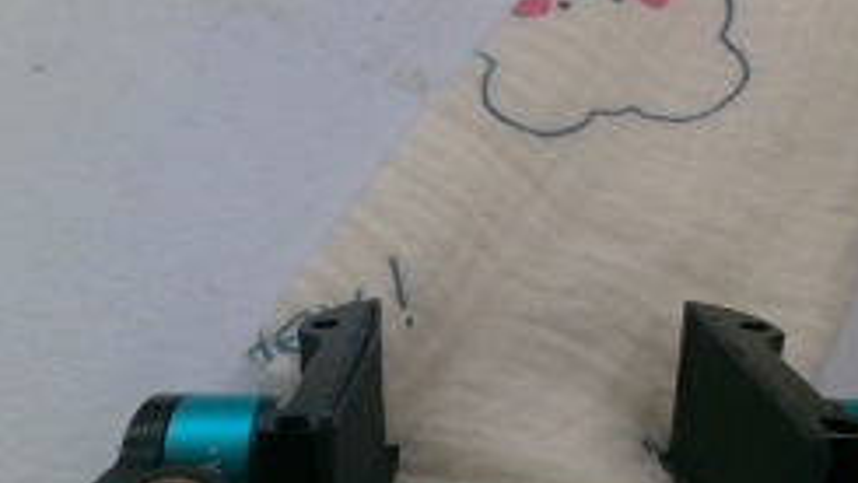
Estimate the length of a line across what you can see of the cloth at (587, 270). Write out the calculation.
Actual size ≈ 7.3 cm
Endpoints: (346, 212), (833, 329)
Apparent size = √((833 - 346)² + (329 - 212)²) = 501 px
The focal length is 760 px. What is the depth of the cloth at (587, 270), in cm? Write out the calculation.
Depth = focal length · actual size / apparent size = 760 · 7.3 / 501 = 11.1 cm
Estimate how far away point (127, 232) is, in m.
0.131
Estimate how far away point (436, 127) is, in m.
0.123
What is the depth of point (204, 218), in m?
0.133
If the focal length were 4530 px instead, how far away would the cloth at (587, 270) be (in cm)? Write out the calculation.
Depth = focal length · actual size / apparent size = 4530 · 7.3 / 501 = 66.0 cm
